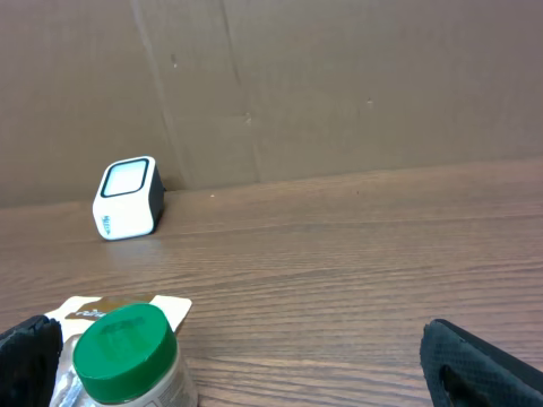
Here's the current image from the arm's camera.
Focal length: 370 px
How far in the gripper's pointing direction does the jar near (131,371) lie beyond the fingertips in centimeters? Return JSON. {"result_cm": 8.5}
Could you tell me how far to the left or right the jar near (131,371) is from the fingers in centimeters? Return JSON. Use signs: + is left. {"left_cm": 7.0}
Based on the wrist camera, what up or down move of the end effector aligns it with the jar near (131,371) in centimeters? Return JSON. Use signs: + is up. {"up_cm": -11.3}
